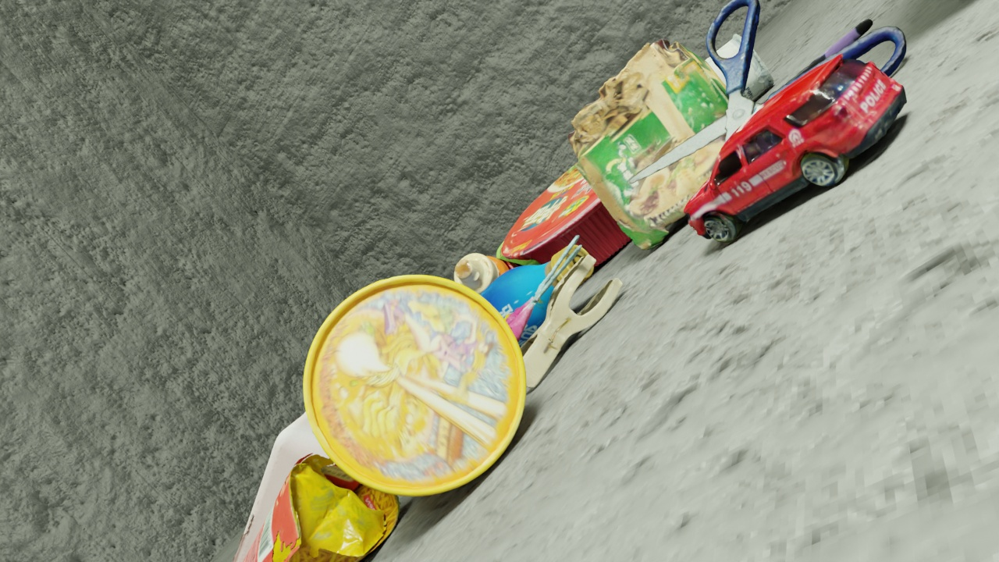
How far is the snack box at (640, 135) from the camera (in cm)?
54.6
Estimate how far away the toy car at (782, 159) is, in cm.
34.8
